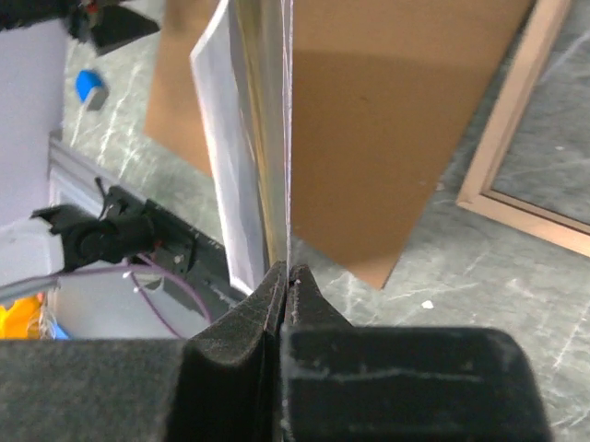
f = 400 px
From the viewpoint of this photo, point (583,339) is 0.32 metres away.
Point (306,96) has a depth from the camera of 0.42 metres.
In this image, the depth of point (172,187) is roughly 0.58 metres.
The camera sees point (550,31) at a depth of 0.29 metres.
In this photo, of point (163,285) and point (354,379), the one closer to the camera is point (354,379).
From the lens, point (405,22) is about 0.35 metres away.
The 3D distance between point (583,339) and point (172,187) comes to 0.51 metres.
The straight-line distance between point (405,22) and point (306,96) is 0.12 metres.
